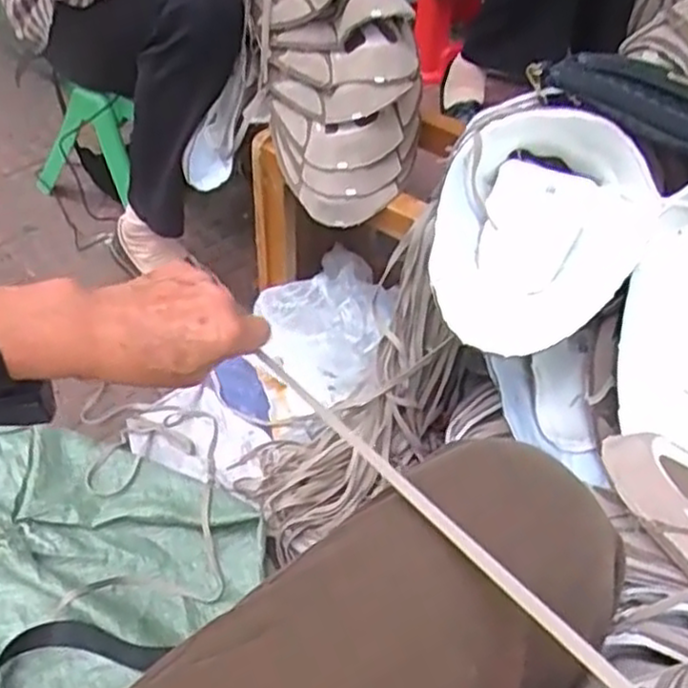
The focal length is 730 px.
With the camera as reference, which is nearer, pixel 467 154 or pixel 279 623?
pixel 279 623

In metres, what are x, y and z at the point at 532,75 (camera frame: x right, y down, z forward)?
(0.177, -0.252, 0.687)

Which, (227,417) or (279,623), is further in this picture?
(227,417)

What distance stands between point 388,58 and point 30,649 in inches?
29.08

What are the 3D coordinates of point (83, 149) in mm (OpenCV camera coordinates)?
(-480, -359, 1345)

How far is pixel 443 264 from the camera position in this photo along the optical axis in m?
0.629

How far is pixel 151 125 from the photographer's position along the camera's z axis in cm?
99.1

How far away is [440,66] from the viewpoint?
1.804 m

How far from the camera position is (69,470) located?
0.897 meters

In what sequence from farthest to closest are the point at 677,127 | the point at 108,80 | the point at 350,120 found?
the point at 108,80 > the point at 350,120 > the point at 677,127

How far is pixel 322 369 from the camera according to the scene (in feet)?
3.120

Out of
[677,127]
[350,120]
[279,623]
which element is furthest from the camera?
[350,120]

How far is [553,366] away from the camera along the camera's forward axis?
774 millimetres

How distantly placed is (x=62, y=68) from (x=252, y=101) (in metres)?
0.399

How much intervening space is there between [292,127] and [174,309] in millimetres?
519

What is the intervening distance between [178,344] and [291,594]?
15.5cm

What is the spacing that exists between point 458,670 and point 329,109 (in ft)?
2.161

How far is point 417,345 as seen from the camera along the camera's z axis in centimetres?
84.1

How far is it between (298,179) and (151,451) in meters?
0.396

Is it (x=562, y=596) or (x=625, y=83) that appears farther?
(x=625, y=83)

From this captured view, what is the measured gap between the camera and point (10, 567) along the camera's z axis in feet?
2.572

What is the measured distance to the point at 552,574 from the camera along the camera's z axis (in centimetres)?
37.1

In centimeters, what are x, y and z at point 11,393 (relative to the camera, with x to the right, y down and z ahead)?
(-18.6, 2.7, 40.9)
